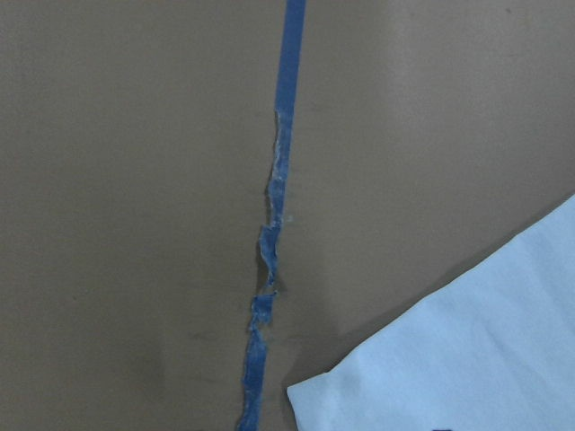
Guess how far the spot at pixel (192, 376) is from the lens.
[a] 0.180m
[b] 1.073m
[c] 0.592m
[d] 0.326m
[a] 0.180m
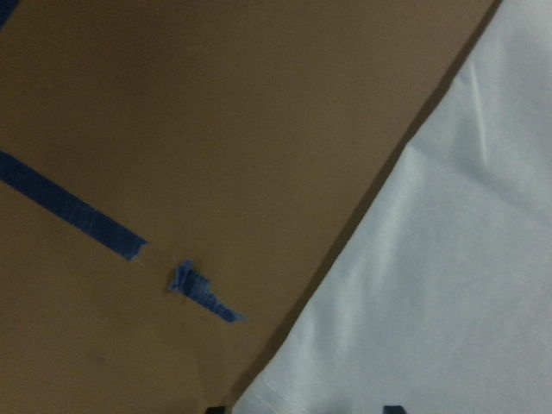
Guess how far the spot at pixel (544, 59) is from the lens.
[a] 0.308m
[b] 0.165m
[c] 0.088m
[b] 0.165m
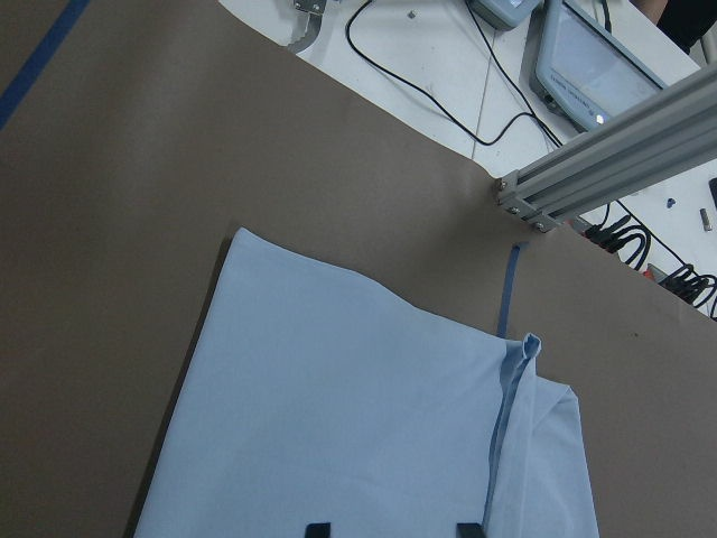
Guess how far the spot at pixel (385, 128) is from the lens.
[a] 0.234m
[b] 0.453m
[b] 0.453m
